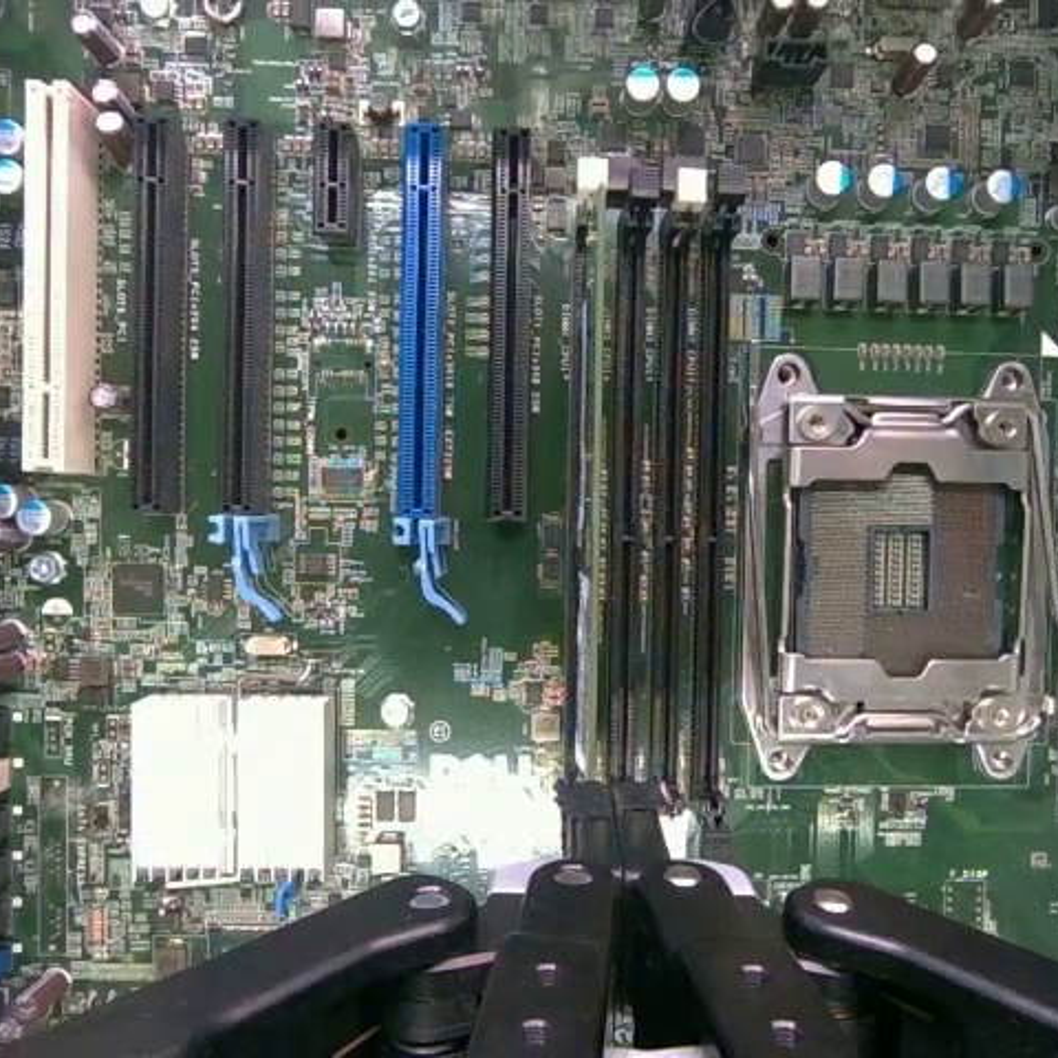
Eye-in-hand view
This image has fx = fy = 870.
(1) What's the 3D distance the motherboard at (490, 402) to the heatsink at (230, 772)?
A. 10.5 centimeters B. 19.3 centimeters
Solution: A. 10.5 centimeters
(2) What's the minimum gripper opening that fits around the heatsink at (230, 772)?
A. 4.5 centimeters B. 8.7 centimeters
Solution: A. 4.5 centimeters
(3) distance from camera to the heatsink at (230, 772)?
A. 61.6 centimeters B. 108.6 centimeters C. 34.9 centimeters D. 19.8 centimeters
Solution: D. 19.8 centimeters
(4) Could you estimate how far the motherboard at (490, 402) is from the camera?
A. 52.2 centimeters B. 20.6 centimeters C. 32.8 centimeters
Solution: B. 20.6 centimeters
